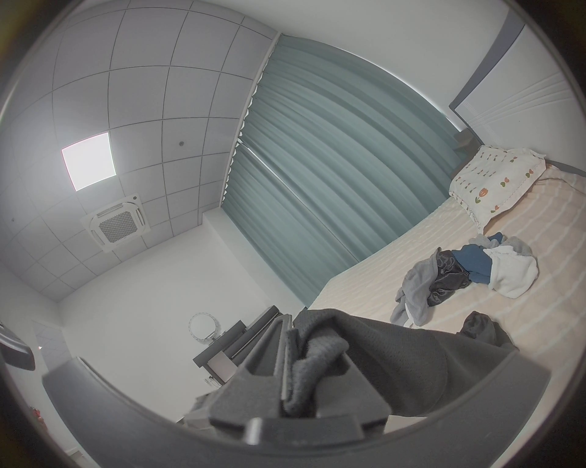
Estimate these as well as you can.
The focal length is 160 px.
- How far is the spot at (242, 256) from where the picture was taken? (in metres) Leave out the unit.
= 3.001
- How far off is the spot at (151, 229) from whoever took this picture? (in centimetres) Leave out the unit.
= 224.1
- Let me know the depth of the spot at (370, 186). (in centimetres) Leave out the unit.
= 145.0
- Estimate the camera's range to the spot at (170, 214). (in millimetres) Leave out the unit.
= 2391
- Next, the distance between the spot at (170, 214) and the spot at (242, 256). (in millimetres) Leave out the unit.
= 1566
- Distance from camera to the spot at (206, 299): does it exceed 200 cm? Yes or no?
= Yes
